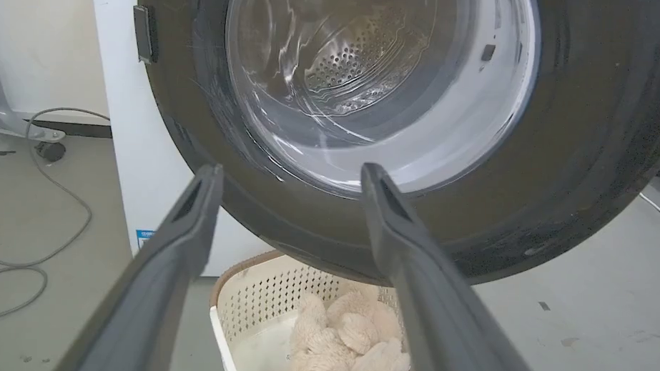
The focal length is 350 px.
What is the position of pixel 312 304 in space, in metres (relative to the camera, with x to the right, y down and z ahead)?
(-0.028, 0.182, 0.549)

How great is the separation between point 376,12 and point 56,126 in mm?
1014

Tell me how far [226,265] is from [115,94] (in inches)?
13.44

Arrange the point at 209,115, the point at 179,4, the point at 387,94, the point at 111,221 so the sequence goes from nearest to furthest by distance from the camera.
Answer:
the point at 179,4 → the point at 209,115 → the point at 387,94 → the point at 111,221

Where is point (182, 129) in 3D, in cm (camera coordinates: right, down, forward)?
(-18.3, -6.8, 41.6)

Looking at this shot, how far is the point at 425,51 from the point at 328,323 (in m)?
0.407

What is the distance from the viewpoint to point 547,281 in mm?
844

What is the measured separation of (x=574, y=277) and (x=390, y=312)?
0.569 metres

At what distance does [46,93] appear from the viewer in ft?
2.933

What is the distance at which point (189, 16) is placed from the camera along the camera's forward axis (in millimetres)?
351

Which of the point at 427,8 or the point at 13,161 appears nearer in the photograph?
the point at 427,8

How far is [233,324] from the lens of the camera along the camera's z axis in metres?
0.561

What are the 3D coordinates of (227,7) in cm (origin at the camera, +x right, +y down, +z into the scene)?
(-11.6, -20.1, 37.1)

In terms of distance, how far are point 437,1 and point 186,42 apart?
317mm

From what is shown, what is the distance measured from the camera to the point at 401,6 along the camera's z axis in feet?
1.462

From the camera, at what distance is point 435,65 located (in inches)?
19.23

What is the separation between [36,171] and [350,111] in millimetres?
846

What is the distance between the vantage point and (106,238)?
702 millimetres

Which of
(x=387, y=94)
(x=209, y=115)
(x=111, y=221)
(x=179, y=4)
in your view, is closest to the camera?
(x=179, y=4)

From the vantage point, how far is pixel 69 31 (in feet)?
2.671

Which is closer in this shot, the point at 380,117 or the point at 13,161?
the point at 380,117

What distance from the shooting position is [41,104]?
0.908 meters

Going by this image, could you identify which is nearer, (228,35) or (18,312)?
(228,35)
